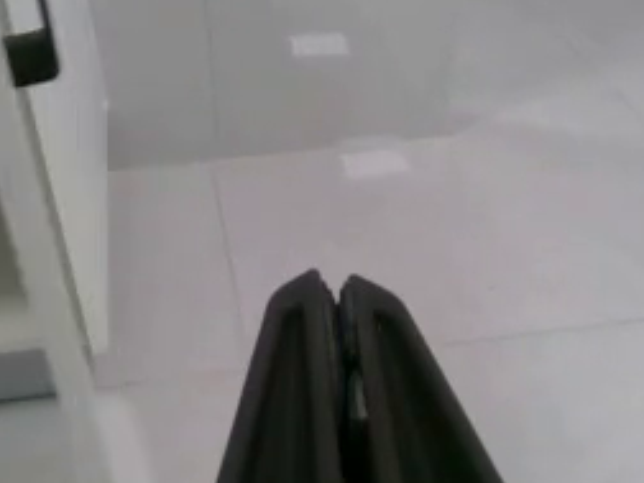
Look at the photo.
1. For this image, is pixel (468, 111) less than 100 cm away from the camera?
Nope.
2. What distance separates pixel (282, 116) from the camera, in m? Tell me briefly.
The distance from the camera to pixel (282, 116) is 1.436 m.
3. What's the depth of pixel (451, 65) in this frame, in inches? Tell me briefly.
From the viewpoint of this photo, pixel (451, 65) is 56.9 in away.
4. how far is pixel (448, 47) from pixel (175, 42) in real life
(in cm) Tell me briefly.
The straight-line distance between pixel (175, 42) and pixel (448, 47) is 44.7 cm.
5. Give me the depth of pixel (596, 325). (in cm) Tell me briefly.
Looking through the camera, pixel (596, 325) is about 105.5 cm away.
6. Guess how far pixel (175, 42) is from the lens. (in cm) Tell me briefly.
Pixel (175, 42) appears at a camera distance of 132.2 cm.
